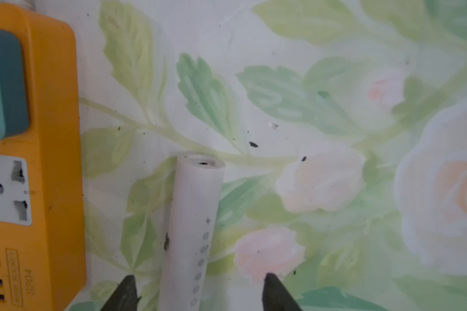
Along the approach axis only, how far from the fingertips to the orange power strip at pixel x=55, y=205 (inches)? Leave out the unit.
1.7
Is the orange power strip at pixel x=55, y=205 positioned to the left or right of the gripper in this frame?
left
